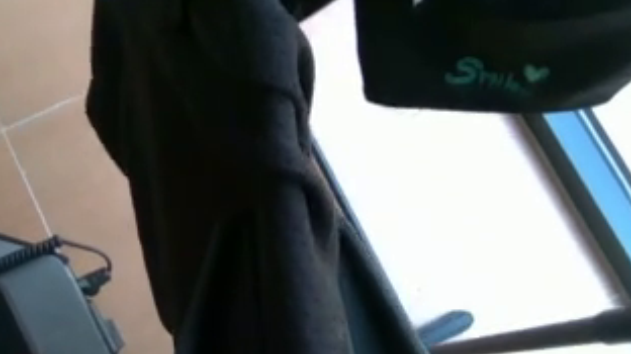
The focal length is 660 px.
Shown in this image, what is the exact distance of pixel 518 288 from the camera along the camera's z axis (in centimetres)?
127.2

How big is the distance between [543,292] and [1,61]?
1.115 m

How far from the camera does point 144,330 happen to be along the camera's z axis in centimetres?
114.0

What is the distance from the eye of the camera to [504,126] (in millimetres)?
1359

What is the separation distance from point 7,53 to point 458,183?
89.8cm

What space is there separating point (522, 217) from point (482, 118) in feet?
0.684

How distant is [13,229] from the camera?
1142 millimetres

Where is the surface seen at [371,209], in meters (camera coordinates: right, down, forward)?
(0.101, 0.064, 1.264)

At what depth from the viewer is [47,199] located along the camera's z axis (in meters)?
1.166

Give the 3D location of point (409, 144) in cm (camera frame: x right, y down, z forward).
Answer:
(17.6, -5.8, 131.2)

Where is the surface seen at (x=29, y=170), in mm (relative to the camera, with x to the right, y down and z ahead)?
(-532, -13, 1173)

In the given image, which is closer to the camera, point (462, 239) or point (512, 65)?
point (512, 65)

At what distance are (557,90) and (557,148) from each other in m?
0.801

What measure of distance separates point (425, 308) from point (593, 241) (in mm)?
353

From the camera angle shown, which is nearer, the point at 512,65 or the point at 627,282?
the point at 512,65

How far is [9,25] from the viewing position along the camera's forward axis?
123.8 centimetres

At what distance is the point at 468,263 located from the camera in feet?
4.164

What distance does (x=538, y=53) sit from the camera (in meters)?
0.558

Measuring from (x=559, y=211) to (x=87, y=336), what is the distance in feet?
2.984

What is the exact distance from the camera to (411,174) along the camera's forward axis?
1.297m
